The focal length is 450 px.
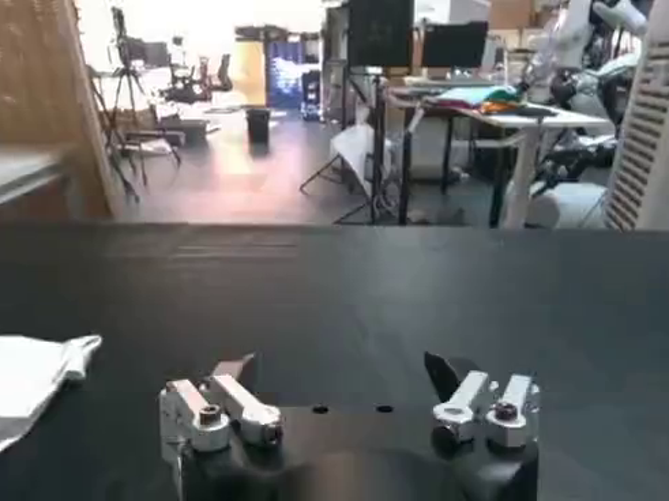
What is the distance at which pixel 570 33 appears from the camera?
2530 millimetres

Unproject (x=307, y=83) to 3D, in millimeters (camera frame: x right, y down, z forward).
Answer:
(-411, -2475, 6611)

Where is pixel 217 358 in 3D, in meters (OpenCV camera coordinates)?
(-0.097, 0.089, 0.362)

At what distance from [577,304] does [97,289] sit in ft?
1.620

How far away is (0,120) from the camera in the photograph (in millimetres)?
1259

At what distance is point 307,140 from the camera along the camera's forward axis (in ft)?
17.357

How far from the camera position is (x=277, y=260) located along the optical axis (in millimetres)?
527

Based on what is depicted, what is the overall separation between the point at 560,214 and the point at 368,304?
8.742 ft

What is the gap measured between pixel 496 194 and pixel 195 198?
216.9 cm

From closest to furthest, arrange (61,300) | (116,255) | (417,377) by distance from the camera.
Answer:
(417,377) < (61,300) < (116,255)

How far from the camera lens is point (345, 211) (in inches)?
120.76

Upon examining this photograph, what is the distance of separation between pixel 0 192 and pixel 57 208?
25.1 centimetres

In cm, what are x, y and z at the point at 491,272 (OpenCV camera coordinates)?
(17.5, 2.5, 50.1)

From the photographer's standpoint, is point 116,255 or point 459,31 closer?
point 116,255

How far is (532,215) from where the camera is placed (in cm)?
280.7

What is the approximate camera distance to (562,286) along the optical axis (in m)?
0.473

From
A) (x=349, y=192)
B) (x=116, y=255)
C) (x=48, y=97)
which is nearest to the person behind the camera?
(x=116, y=255)

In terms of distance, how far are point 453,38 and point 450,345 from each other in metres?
4.027

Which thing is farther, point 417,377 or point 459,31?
point 459,31

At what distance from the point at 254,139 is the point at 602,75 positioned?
3900 mm

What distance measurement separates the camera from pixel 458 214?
309.1cm

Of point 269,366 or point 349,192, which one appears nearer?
point 269,366

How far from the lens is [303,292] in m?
0.460
